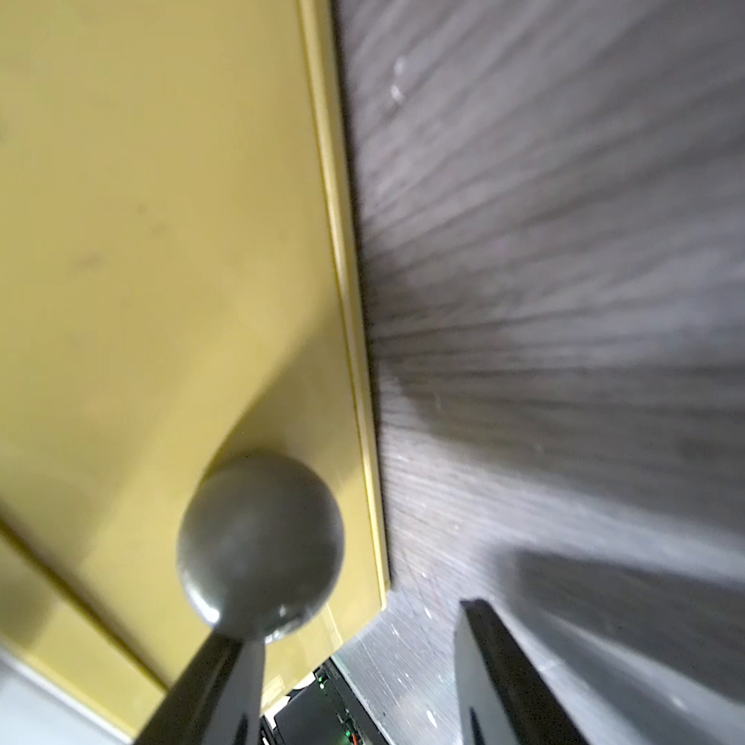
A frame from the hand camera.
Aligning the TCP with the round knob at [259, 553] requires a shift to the left.
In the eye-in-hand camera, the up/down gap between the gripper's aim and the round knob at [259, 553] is 2.6 cm up.
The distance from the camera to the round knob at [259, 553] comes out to 7.7 cm.
